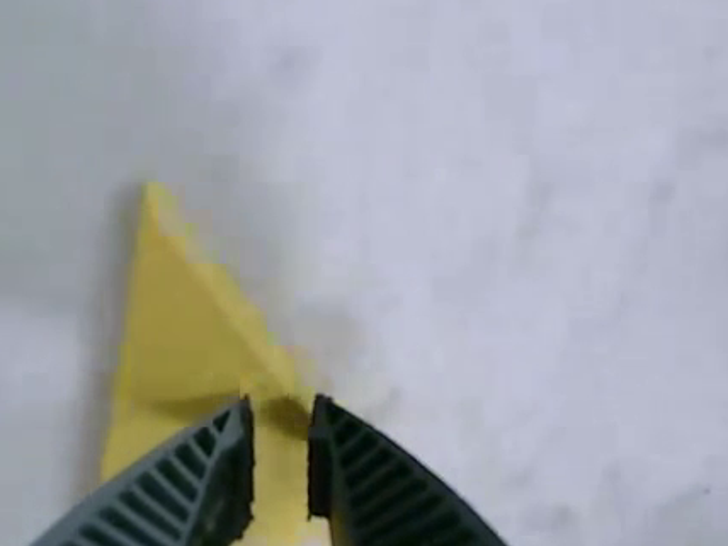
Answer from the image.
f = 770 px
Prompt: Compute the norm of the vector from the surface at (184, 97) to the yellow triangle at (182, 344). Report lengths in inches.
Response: About 1.6 inches.

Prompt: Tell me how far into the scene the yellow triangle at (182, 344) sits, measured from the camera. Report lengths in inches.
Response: About 4.9 inches.

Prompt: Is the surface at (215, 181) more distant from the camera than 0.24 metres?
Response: No.

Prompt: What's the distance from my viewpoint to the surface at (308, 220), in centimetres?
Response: About 11.8 centimetres.

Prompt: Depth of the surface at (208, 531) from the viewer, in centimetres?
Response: About 9.9 centimetres.

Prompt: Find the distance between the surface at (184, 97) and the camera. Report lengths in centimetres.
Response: About 10.7 centimetres.

